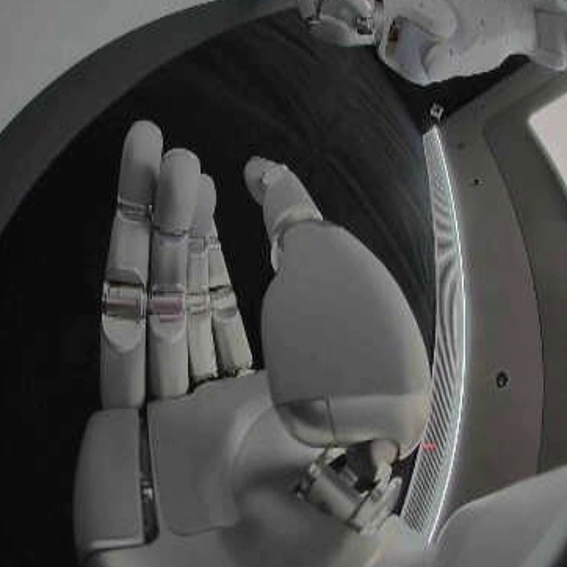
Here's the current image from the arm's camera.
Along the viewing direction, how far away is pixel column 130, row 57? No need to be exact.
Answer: 4 in.
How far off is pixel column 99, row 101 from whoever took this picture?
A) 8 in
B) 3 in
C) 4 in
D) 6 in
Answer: C
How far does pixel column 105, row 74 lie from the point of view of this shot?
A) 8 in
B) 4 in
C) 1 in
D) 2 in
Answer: B
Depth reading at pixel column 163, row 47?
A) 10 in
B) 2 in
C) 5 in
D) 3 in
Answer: C
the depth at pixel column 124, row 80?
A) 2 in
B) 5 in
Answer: B
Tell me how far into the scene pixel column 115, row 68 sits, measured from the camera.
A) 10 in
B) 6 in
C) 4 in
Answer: C
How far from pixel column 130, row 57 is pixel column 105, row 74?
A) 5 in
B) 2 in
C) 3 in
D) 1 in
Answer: D
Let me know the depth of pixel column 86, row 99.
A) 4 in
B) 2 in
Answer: A
